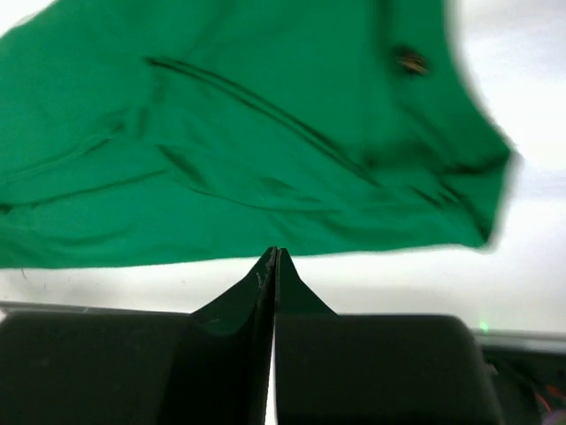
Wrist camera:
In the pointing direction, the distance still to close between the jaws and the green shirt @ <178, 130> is 0.126 m.
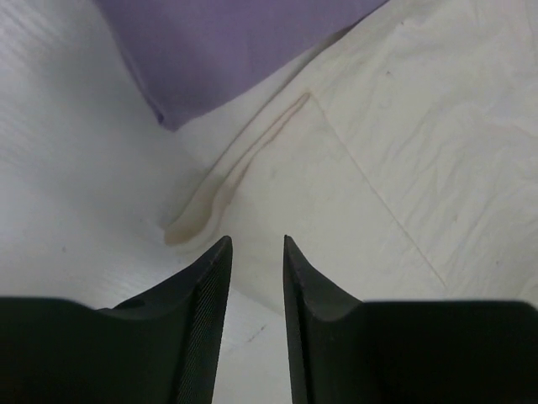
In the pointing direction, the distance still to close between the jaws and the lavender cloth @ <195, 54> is 0.087 m.
